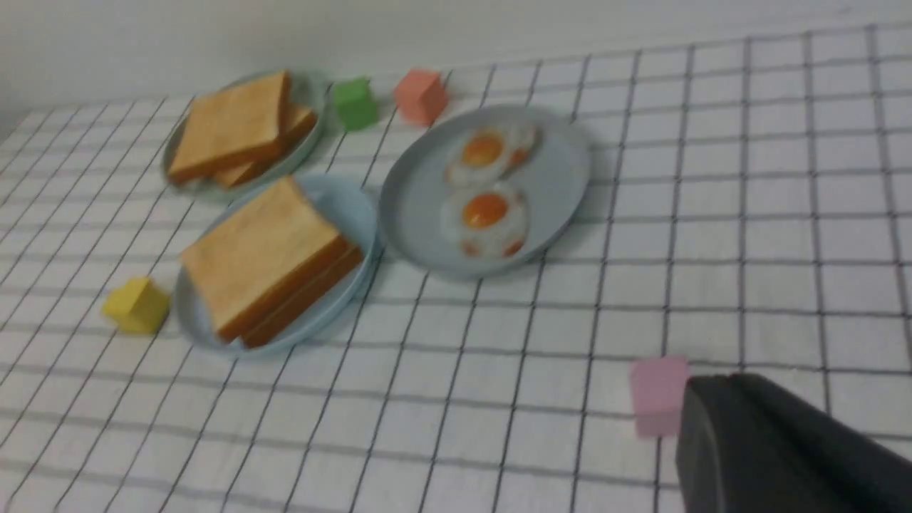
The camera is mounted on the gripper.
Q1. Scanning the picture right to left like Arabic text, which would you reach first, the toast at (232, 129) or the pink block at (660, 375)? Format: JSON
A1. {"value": "the pink block"}

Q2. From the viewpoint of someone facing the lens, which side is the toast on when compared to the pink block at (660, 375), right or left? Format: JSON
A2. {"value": "right"}

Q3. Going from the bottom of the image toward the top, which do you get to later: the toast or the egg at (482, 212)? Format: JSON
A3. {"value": "the toast"}

